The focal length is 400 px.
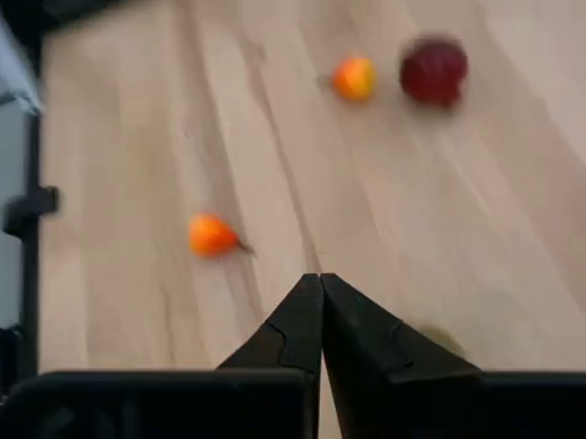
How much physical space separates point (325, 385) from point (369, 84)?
22.9 centimetres

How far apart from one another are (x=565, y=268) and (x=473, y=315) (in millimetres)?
64

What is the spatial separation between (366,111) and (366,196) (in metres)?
0.078

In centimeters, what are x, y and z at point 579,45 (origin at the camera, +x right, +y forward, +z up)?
(21.9, 30.8, 13.3)

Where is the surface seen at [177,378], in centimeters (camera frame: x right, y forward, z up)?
(-1.0, 3.4, -1.4)

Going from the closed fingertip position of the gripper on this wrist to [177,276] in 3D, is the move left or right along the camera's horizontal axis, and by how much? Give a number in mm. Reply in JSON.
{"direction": "left", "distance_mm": 96}

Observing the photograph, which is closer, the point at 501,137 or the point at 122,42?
the point at 501,137

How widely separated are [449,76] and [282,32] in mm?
177

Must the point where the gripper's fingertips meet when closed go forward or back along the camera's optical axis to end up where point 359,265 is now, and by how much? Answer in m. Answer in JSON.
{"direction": "forward", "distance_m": 0.168}

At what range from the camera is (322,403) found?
24.6 centimetres

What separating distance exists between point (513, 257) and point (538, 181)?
60 mm

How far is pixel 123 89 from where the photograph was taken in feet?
1.310

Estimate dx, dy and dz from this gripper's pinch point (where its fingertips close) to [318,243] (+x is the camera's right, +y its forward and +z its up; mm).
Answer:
(11, 182, 2)

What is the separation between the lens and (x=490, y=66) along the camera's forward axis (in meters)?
0.317

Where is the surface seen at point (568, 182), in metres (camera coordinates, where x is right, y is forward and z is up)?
(0.184, 0.269, 0.025)

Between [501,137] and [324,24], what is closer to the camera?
[501,137]

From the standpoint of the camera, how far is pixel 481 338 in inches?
9.56

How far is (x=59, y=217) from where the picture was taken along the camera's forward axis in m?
0.349

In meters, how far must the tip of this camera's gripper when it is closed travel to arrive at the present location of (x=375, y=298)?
0.166

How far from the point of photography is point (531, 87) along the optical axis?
0.302 m

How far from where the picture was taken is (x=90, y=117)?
393 mm

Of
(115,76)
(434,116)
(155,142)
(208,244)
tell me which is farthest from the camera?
(115,76)

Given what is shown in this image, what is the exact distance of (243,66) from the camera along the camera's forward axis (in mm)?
377

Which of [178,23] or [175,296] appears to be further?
[178,23]

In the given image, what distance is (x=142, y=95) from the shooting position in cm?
39.0

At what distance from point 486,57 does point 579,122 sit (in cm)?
8.6

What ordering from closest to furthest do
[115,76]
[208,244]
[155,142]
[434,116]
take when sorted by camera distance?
[208,244]
[434,116]
[155,142]
[115,76]
